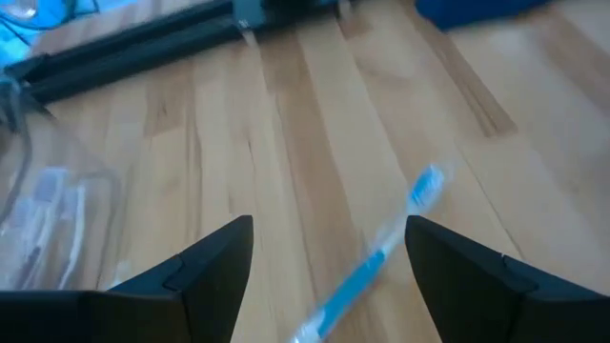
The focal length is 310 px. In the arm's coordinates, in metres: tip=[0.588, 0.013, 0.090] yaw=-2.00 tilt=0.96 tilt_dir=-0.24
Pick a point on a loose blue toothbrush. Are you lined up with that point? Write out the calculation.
Loose blue toothbrush: pixel (371, 262)
Going straight down, the gripper lands at: (365, 288)
Error right in the picture ≈ 0.005 m
Error up in the picture ≈ 0.015 m
Picture right, in the arm's axes = (cos(yaw), sin(yaw)) = (cos(-2.00), sin(-2.00)) = (-0.416, -0.909)
Picture up, in the arm's axes = (-sin(yaw), cos(yaw)) = (0.909, -0.416)
Move = error right × picture right + error up × picture up = 0.005 × (-0.416, -0.909) + 0.015 × (0.909, -0.416) = (0.012, -0.011) m
Goal = tip + move = (0.588, 0.013) + (0.012, -0.011) = (0.600, 0.002) m
Distance to move = √(0.012² + (-0.011)²) = 0.016 m
Lined up (within 0.02 m)? 0.016 < 0.02, so yes
